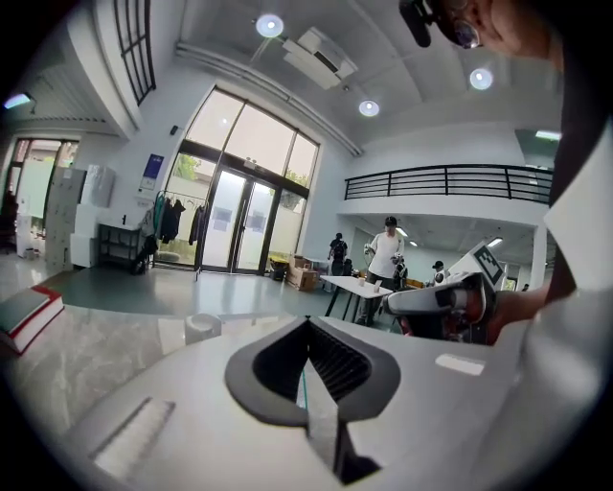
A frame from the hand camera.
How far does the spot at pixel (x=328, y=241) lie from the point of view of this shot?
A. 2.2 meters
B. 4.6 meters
B
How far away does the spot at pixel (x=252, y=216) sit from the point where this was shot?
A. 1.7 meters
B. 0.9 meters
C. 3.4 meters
C
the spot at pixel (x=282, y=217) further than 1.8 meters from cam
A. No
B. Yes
B
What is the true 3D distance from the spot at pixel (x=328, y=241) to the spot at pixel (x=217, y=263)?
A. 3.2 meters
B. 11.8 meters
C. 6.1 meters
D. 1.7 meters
A
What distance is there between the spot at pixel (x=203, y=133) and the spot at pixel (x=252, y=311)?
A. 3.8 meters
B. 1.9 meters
A
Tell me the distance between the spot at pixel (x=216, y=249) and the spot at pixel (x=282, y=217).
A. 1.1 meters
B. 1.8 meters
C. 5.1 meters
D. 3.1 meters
B
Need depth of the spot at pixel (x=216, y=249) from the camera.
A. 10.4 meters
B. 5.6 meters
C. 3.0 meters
C
